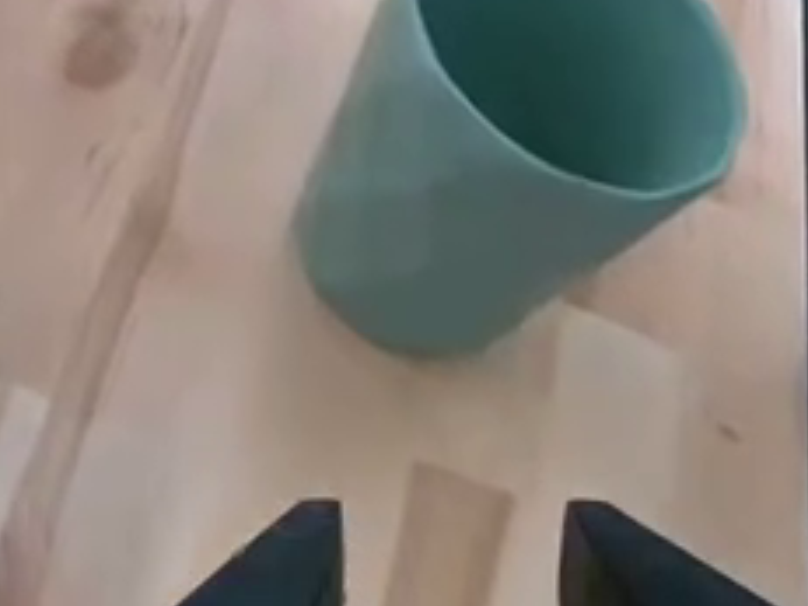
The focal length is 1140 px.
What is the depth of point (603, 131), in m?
0.311
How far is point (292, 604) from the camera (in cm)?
8.1
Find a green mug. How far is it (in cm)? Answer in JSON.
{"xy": [540, 54], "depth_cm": 30.9}
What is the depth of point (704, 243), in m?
0.389
